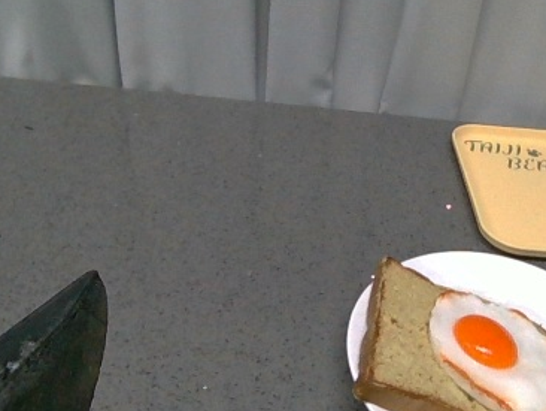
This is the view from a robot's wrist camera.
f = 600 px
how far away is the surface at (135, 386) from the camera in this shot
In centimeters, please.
39.5
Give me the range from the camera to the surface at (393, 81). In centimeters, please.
70.2
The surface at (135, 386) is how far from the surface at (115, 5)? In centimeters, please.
48.6
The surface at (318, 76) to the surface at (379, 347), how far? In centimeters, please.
43.6
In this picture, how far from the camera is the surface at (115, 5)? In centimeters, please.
71.0
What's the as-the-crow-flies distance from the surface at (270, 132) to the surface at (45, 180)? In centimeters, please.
25.2
